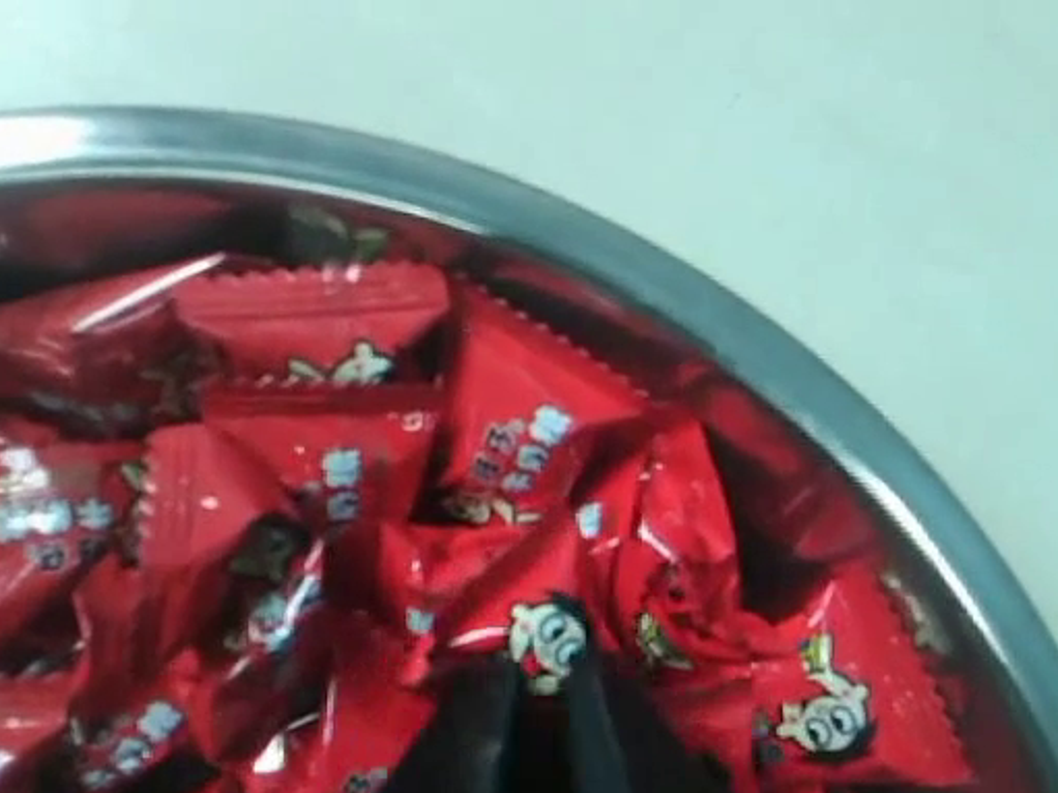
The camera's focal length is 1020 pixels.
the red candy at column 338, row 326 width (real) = 0.013 m
